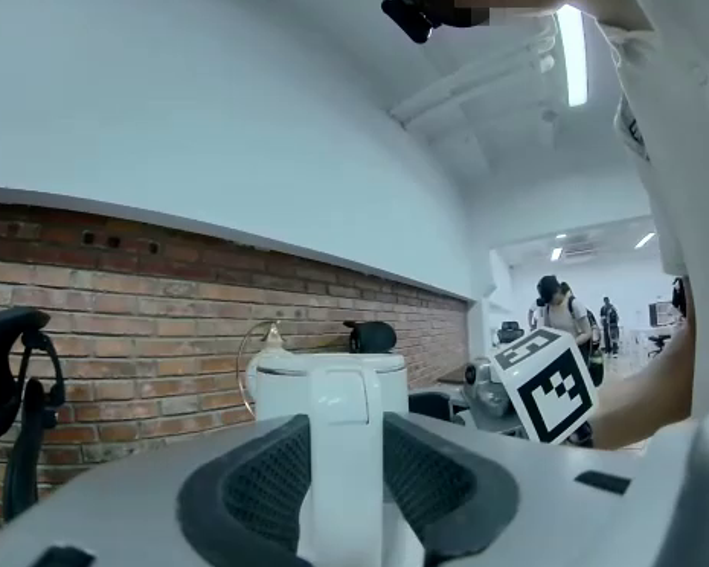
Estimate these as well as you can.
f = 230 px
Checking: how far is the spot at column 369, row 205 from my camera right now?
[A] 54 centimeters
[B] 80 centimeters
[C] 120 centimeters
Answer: [C]
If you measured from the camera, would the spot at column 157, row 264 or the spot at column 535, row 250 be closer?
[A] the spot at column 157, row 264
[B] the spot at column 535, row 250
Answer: [A]
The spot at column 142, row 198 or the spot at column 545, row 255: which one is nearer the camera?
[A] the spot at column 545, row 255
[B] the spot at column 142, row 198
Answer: [B]
